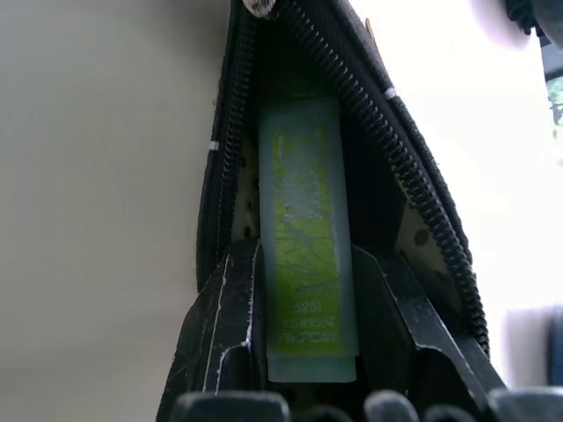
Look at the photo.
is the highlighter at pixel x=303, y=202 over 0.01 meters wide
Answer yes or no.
yes
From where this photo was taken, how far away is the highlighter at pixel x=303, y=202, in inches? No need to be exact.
3 inches
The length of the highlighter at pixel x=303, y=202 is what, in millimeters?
71 millimeters
